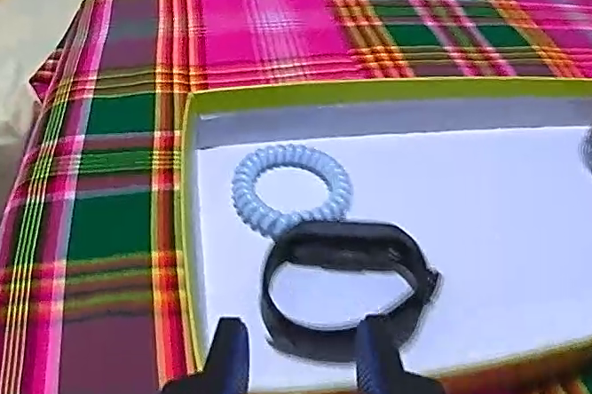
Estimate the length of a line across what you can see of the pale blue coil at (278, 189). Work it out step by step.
Physical size ≈ 5.4 cm
Edges: (233, 203), (345, 169)
Apparent size = √((345 − 233)² + (203 − 169)²) = 117 px
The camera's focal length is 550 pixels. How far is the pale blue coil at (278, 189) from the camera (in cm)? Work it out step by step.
Depth = focal length × physical size / apparent size = 550 × 5.4 / 117 = 25.4 cm
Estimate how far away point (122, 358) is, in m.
0.184
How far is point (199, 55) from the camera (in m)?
0.333
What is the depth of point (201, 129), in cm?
25.9
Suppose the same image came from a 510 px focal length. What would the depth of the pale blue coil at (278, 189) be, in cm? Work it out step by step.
Depth = focal length × physical size / apparent size = 510 × 5.4 / 117 = 23.5 cm
